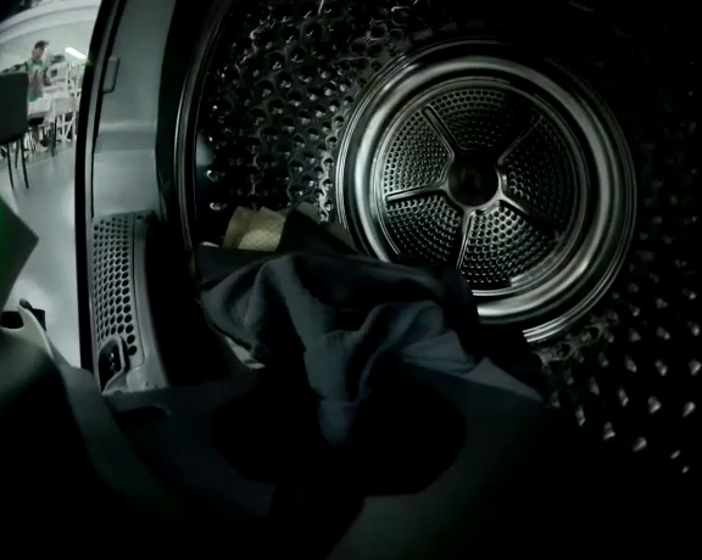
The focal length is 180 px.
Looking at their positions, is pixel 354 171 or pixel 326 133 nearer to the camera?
pixel 326 133

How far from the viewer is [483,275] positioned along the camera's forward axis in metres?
0.312

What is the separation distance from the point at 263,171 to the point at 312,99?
0.561ft

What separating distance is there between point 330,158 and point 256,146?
0.181 meters

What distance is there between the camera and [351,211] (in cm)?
41.1

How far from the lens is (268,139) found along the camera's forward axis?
9.60 inches

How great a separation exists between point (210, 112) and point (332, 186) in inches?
11.34

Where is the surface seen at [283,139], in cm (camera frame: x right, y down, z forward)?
(-11.9, -25.3, 26.3)

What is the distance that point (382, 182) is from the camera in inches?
14.99

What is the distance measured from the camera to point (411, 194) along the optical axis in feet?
1.153

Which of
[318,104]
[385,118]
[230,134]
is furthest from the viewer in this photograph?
[385,118]

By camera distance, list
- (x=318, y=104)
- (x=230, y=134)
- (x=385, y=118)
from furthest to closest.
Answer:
(x=385, y=118) → (x=318, y=104) → (x=230, y=134)

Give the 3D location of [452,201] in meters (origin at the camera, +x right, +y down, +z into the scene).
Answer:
(0.195, -0.145, 0.307)

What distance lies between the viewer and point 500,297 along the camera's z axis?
11.55 inches

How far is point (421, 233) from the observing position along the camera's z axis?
36.5 centimetres

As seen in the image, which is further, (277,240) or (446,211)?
(446,211)

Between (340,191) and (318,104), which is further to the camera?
(340,191)

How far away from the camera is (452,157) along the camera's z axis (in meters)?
0.279

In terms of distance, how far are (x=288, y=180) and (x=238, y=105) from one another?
159 millimetres

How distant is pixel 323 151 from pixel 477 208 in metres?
0.333

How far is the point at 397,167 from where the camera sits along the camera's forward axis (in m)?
0.349

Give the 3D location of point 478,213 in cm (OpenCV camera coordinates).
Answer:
(23.3, -11.6, 28.6)

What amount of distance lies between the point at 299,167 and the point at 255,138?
10.5 cm
